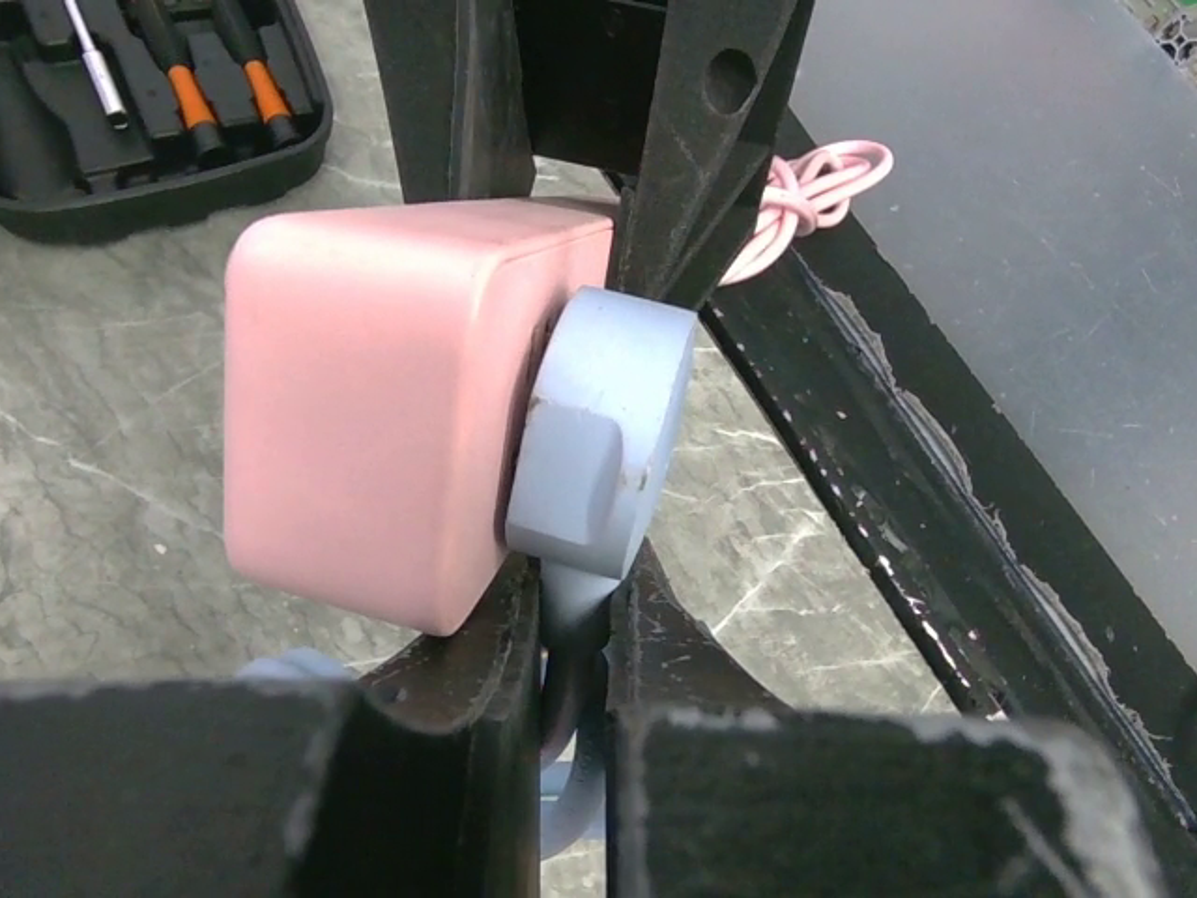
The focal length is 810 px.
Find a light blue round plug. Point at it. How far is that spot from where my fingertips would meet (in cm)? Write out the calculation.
Where the fingertips would meet: at (593, 549), depth ≈ 14.9 cm
Light blue round plug: at (603, 421), depth ≈ 8.9 cm
Forward = object depth - fingertip depth = 8.9 - 14.9 = -6.0 cm
Right of the fingertips ≈ 0.4 cm
Down from the fingertips ≈ -2.1 cm
Straight-line distance = √(forward² + right² + down²) = √((-6.0)² + 0.4² + (-2.1)²) = 6.4 cm
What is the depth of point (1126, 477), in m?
0.430
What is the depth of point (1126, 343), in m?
0.474
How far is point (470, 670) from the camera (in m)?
0.084
